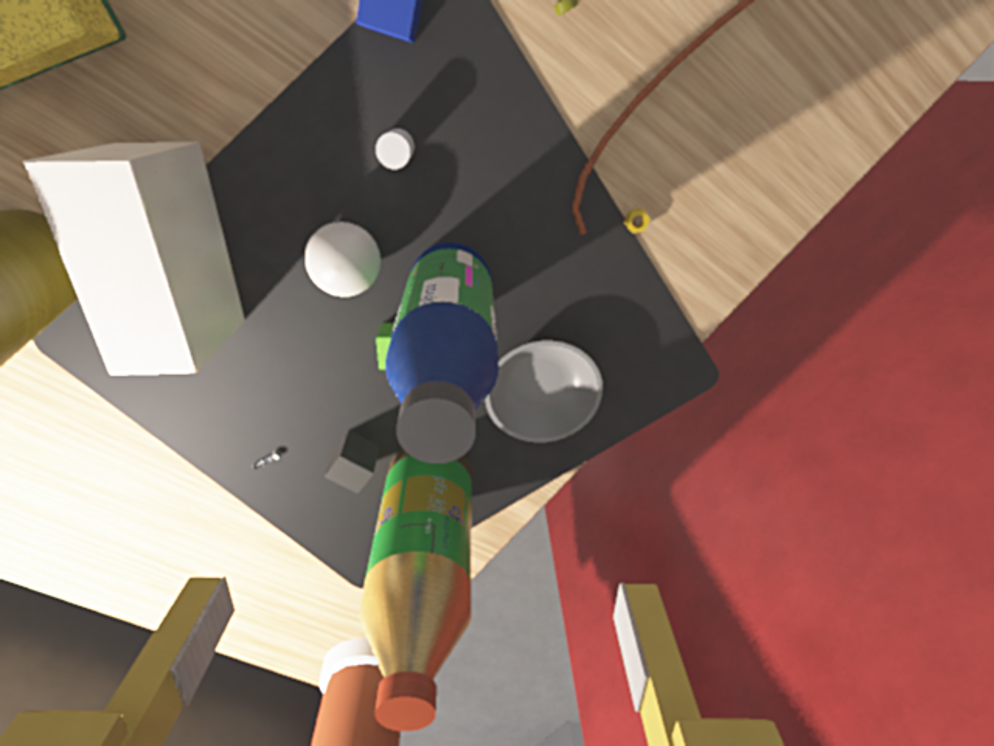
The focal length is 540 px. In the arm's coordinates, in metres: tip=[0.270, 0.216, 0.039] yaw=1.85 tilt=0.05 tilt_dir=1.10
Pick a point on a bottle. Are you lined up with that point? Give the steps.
Bottle: at (443, 352)
Going straight down, the gripper lands at: (441, 420)
Error right in the picture: about 0.000 m
Error up in the picture: about 0.014 m
Picture right, in the arm's axes = (cos(yaw), sin(yaw)) = (cos(1.85), sin(1.85)) = (-0.276, 0.961)
Picture up, in the arm's axes = (-sin(yaw), cos(yaw)) = (-0.961, -0.276)
Move = error right * picture right + error up * picture up = 0.000 * (-0.276, 0.961) + 0.014 * (-0.961, -0.276) = (-0.013, -0.004) m
Goal = tip + move = (0.270, 0.216) + (-0.013, -0.004) = (0.257, 0.212) m
Distance to move = sqrt((-0.013)^2 + (-0.004)^2) = 0.014 m
Lined up (within 0.02 m)? 0.014 < 0.02, so yes
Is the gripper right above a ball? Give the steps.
Ball: at (342, 258)
Going straight down, the gripper lands at: (441, 420)
Error right in the picture: about -0.061 m
Error up in the picture: about 0.023 m
Picture right, in the arm's axes = (cos(yaw), sin(yaw)) = (cos(1.85), sin(1.85)) = (-0.276, 0.961)
Picture up, in the arm's axes = (-sin(yaw), cos(yaw)) = (-0.961, -0.276)
Move = error right * picture right + error up * picture up = -0.061 * (-0.276, 0.961) + 0.023 * (-0.961, -0.276) = (-0.005, -0.065) m
Goal = tip + move = (0.270, 0.216) + (-0.005, -0.065) = (0.265, 0.151) m
Distance to move = sqrt((-0.005)^2 + (-0.065)^2) = 0.065 m
Lined up (within 0.02 m)? 0.065 >= 0.02, so no
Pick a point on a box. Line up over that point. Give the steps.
Box: at (143, 252)
Going straight down, the gripper lands at: (441, 420)
Error right in the picture: about -0.150 m
Error up in the picture: about 0.034 m
Picture right, in the arm's axes = (cos(yaw), sin(yaw)) = (cos(1.85), sin(1.85)) = (-0.276, 0.961)
Picture up, in the arm's axes = (-sin(yaw), cos(yaw)) = (-0.961, -0.276)
Move = error right * picture right + error up * picture up = -0.150 * (-0.276, 0.961) + 0.034 * (-0.961, -0.276) = (0.009, -0.154) m
Goal = tip + move = (0.270, 0.216) + (0.009, -0.154) = (0.279, 0.062) m
Distance to move = sqrt(0.009^2 + (-0.154)^2) = 0.154 m
Lined up already (within 0.02 m)? 0.154 >= 0.02, so no
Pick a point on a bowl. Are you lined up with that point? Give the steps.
Bowl: at (544, 392)
Going straight down, the gripper lands at: (441, 420)
Error right in the picture: about 0.065 m
Error up in the picture: about -0.086 m (measured in the arm's xy plane; from this camera angle, the point appears above the landing spot)
Picture right, in the arm's axes = (cos(yaw), sin(yaw)) = (cos(1.85), sin(1.85)) = (-0.276, 0.961)
Picture up, in the arm's axes = (-sin(yaw), cos(yaw)) = (-0.961, -0.276)
Move = error right * picture right + error up * picture up = 0.065 * (-0.276, 0.961) + (-0.086) * (-0.961, -0.276) = (0.065, 0.086) m
Goal = tip + move = (0.270, 0.216) + (0.065, 0.086) = (0.335, 0.302) m
Distance to move = sqrt(0.065^2 + 0.086^2) = 0.108 m
Lined up (within 0.02 m)? 0.108 >= 0.02, so no
